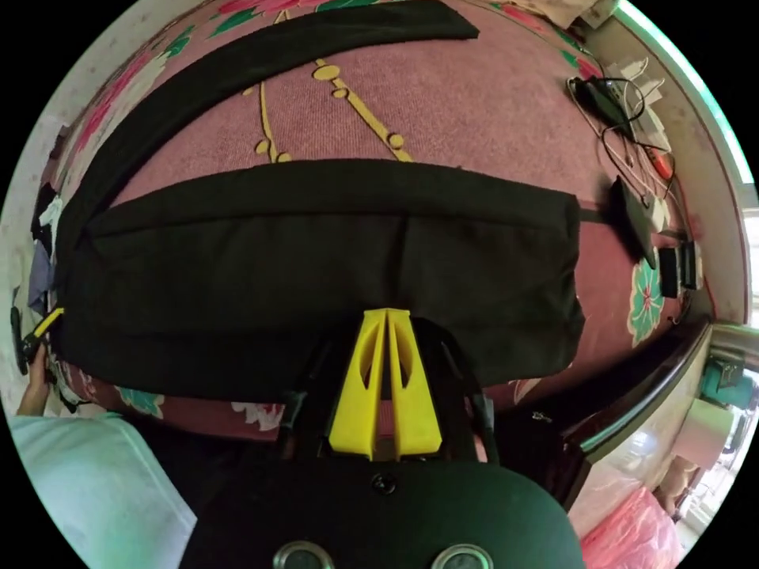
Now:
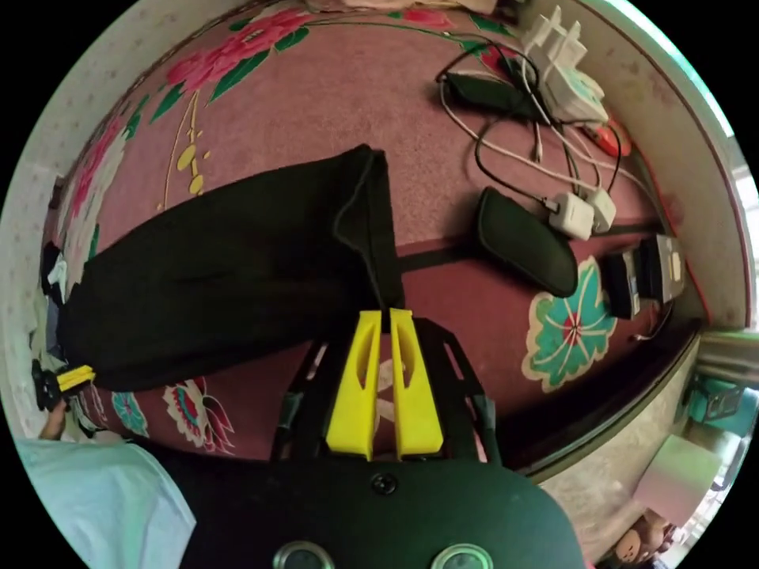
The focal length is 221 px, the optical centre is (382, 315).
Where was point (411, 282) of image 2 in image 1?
[582, 230]
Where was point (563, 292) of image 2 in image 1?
[653, 264]
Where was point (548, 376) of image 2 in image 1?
[636, 332]
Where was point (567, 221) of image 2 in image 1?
[653, 215]
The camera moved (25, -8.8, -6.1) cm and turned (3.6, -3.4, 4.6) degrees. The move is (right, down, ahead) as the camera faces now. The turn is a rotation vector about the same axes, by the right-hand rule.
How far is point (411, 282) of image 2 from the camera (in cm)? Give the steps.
Match in image 1: (582, 230)
Lens distortion: too large to triangulate
Depth: about 27.6 cm
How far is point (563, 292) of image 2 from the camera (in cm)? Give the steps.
Match in image 1: (653, 264)
Lens distortion: too large to triangulate
Depth: about 23.9 cm
